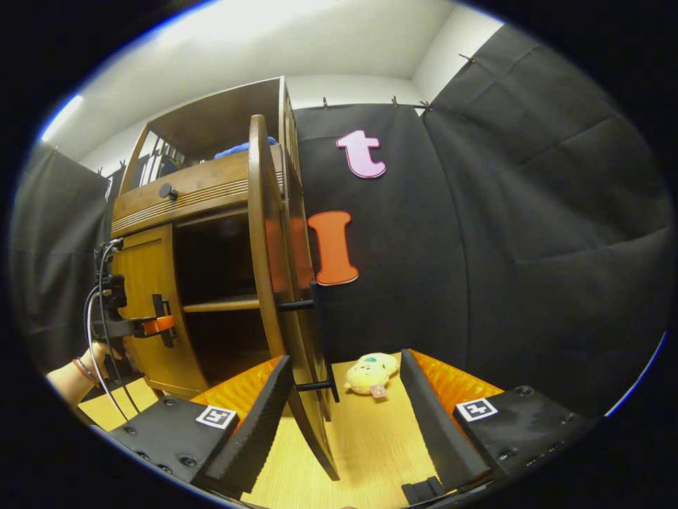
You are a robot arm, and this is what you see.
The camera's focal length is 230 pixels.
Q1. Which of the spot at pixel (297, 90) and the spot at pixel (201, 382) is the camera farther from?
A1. spot at pixel (297, 90)

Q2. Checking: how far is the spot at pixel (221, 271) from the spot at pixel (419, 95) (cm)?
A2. 163

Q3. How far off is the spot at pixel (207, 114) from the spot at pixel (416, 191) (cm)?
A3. 98

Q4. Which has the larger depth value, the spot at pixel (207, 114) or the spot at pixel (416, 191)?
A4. spot at pixel (416, 191)

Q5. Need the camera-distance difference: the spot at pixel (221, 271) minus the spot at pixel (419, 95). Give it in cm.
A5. -25

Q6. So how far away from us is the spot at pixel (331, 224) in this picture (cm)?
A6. 92

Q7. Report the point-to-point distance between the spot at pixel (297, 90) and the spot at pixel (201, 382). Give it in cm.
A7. 165

